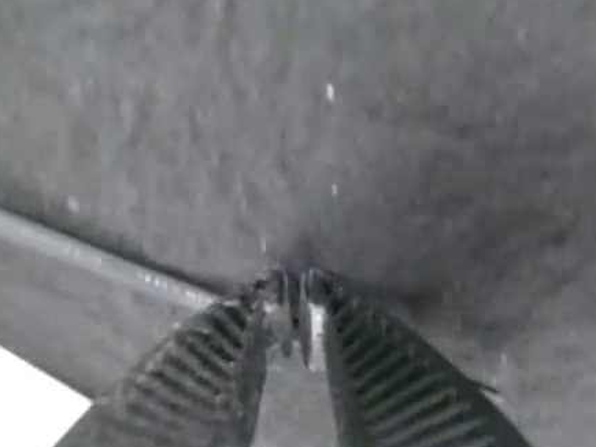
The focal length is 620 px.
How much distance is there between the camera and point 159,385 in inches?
3.76

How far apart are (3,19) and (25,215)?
42 millimetres

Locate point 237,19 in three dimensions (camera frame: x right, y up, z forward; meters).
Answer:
(-0.009, 0.029, 0.089)

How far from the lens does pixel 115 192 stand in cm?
11.6

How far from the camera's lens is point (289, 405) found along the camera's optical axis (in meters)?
0.15

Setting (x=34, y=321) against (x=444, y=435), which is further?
(x=34, y=321)

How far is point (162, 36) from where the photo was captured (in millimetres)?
93

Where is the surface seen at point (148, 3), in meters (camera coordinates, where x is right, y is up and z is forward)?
(-0.021, 0.032, 0.090)

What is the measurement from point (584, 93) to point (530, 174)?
0.050 ft

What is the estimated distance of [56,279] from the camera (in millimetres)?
135

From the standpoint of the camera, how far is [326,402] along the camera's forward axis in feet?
0.49

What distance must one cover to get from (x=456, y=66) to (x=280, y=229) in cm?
4.5

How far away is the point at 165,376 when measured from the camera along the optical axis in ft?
0.32

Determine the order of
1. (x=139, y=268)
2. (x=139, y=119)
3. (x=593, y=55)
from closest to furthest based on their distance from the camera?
(x=593, y=55) < (x=139, y=119) < (x=139, y=268)

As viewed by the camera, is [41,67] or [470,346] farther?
[470,346]

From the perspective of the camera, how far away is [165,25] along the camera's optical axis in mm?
92

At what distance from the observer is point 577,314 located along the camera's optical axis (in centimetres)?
11.7

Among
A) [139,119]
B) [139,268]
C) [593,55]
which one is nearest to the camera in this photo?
[593,55]

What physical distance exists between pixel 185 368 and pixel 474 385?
0.147ft

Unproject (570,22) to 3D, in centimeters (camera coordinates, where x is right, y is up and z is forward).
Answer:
(3.7, 2.7, 8.1)

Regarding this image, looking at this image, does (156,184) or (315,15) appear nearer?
(315,15)
